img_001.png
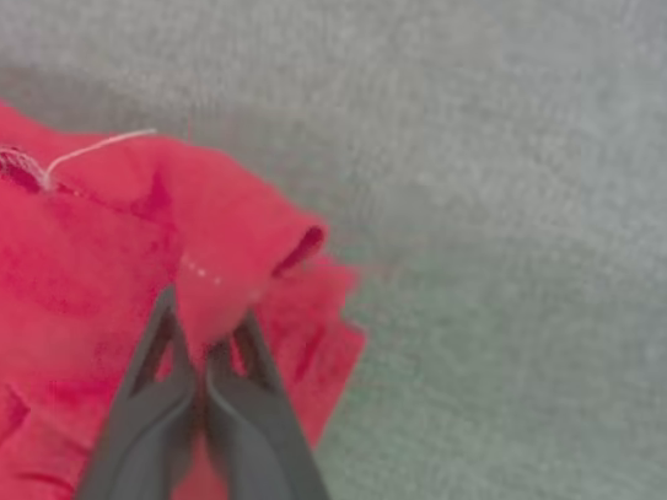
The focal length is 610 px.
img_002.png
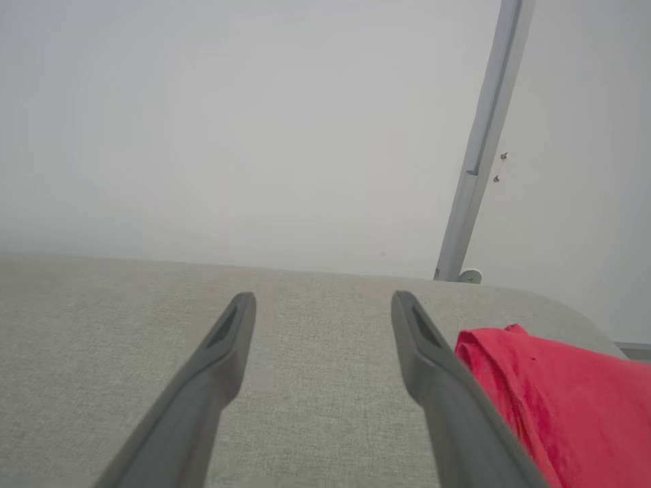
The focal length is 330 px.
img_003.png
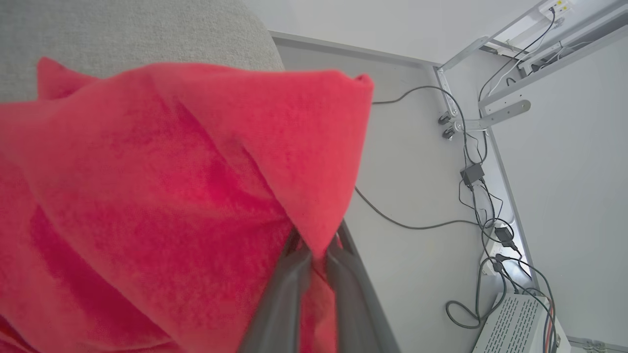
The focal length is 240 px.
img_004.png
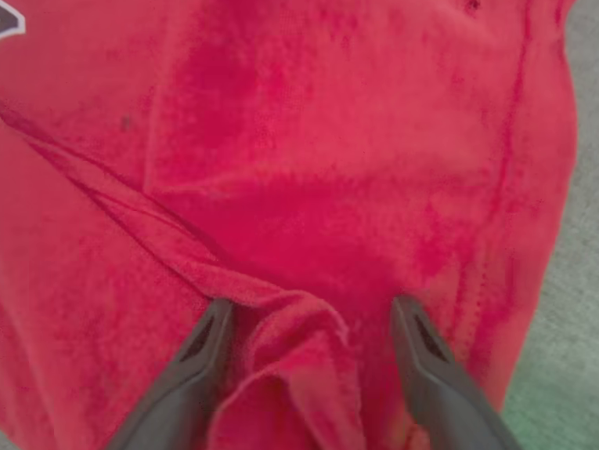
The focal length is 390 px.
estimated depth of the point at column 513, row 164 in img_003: 93 cm
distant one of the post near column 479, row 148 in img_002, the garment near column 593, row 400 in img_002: the post
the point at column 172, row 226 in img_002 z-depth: 56 cm
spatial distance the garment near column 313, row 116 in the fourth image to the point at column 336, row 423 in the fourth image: 8 cm
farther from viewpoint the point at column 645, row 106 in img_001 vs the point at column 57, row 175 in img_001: the point at column 645, row 106 in img_001
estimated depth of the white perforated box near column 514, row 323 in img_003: 76 cm
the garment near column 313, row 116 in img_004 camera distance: 12 cm
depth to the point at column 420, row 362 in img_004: 8 cm
